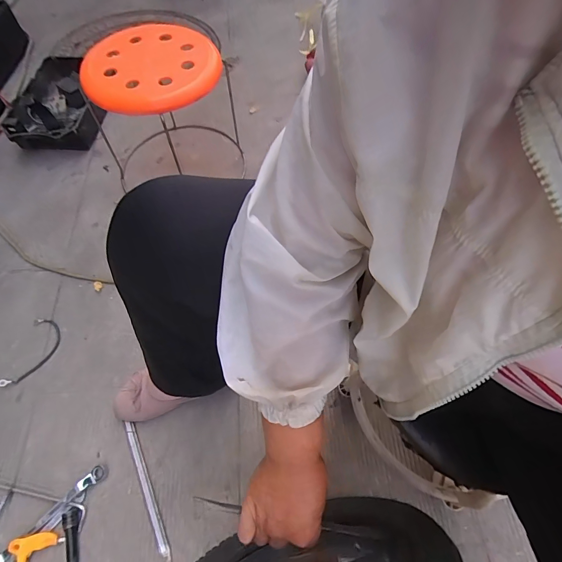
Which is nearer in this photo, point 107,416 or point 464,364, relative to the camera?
point 464,364

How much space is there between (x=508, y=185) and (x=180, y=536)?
2.275 feet

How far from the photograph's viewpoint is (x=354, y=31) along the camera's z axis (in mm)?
159

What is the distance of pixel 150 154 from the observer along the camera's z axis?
39.65 inches

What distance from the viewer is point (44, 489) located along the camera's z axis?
0.618 meters

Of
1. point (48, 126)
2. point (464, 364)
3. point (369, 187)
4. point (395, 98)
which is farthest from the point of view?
point (48, 126)

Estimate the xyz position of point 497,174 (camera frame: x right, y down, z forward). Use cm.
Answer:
(10.7, -5.3, 17.2)

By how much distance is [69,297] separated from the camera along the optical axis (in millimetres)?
793

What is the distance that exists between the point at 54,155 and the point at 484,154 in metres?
1.153

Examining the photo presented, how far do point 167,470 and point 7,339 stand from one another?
17.62 inches

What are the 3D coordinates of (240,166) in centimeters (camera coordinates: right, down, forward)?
(-11.6, -32.3, 98.8)

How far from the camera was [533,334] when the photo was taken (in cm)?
18.9

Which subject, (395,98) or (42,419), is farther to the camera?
(42,419)

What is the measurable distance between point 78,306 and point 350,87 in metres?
0.799

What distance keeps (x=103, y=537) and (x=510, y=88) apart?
30.88 inches

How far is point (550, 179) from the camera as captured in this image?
13.8cm

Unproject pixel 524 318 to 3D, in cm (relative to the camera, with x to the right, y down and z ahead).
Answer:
(12.9, 2.0, 18.5)

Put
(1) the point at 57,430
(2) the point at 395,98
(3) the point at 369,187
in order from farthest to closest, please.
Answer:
1. (1) the point at 57,430
2. (3) the point at 369,187
3. (2) the point at 395,98

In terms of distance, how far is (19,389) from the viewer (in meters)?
0.700

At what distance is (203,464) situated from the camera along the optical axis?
62.9cm

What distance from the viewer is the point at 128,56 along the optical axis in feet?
2.336

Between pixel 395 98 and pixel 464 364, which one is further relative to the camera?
pixel 464 364

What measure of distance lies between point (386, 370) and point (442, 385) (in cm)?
10.1
